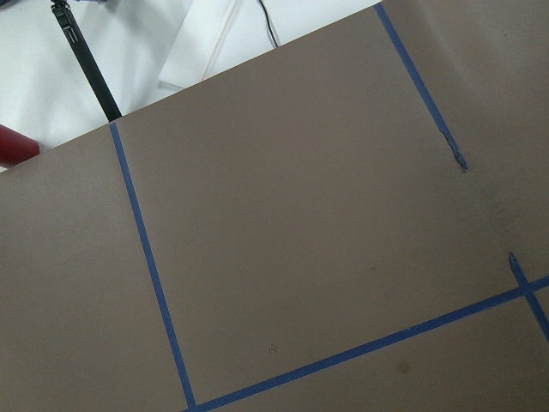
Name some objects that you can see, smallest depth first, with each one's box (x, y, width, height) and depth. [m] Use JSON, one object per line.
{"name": "blue tape", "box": [509, 252, 40, 90], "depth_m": 0.434}
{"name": "black metal bar", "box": [51, 0, 71, 121], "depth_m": 0.623}
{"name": "red cylindrical object", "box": [0, 124, 39, 43], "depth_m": 0.646}

